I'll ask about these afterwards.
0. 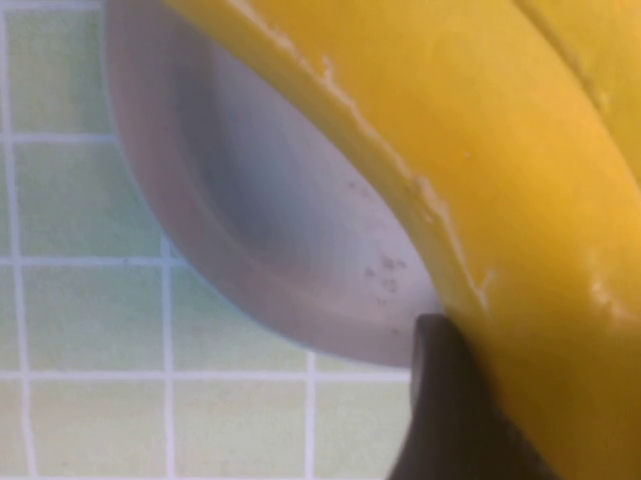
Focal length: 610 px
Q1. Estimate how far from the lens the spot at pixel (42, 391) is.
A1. ~21.9 cm

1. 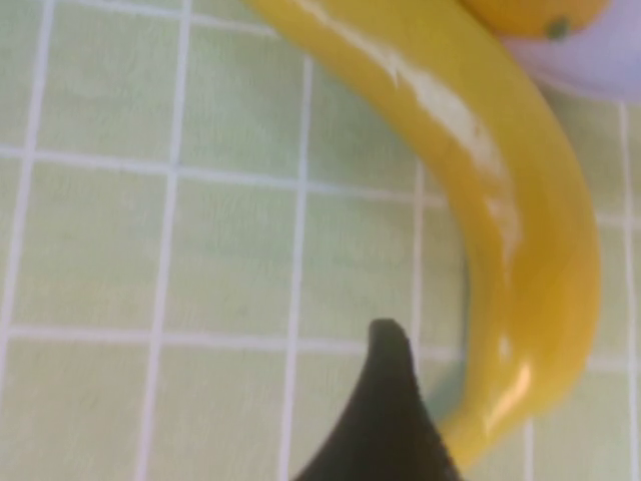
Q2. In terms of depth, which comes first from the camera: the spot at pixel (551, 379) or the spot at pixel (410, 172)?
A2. the spot at pixel (551, 379)

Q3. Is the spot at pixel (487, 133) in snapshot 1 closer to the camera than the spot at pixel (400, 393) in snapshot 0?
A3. yes

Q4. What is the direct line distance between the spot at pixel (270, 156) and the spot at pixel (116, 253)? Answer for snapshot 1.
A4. ~6.1 cm

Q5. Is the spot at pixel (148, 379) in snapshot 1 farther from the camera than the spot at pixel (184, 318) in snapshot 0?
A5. no

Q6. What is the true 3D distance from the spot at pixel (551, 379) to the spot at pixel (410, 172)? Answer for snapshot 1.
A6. ~8.6 cm

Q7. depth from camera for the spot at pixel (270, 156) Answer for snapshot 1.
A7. ~21.1 cm

